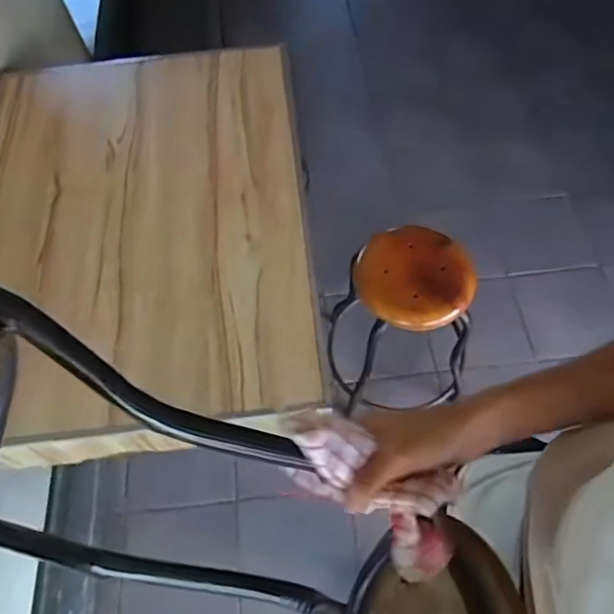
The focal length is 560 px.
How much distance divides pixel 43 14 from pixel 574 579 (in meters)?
1.55

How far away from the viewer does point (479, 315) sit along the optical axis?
1.60 m

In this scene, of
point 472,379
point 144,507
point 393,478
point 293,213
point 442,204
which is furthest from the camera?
point 442,204

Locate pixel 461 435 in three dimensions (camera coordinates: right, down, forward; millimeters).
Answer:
(121, 101, 443)

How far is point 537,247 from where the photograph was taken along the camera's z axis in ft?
6.16

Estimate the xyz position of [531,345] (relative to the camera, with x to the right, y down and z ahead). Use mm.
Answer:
(619, 108, 1557)

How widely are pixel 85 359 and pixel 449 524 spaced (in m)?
0.32

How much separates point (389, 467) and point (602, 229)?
1762 millimetres

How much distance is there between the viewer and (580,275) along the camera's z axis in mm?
1609

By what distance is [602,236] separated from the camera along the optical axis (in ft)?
6.19

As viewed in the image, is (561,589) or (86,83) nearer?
(561,589)

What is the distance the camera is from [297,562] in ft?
4.66

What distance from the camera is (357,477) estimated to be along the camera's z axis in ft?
1.41

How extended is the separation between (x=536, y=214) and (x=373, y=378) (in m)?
0.84

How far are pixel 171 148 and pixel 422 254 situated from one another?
0.56 m

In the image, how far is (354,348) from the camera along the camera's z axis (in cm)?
152.0

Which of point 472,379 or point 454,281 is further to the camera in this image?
point 472,379

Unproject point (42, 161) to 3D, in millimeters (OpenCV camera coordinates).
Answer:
(-472, -260, 1007)

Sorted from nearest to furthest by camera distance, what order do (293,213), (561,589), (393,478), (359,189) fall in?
(561,589) < (393,478) < (293,213) < (359,189)

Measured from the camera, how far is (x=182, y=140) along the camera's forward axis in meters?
1.05

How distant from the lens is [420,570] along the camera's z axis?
42.5cm

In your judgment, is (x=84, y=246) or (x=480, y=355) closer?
(x=84, y=246)

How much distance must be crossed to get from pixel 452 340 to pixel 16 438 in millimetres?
1108
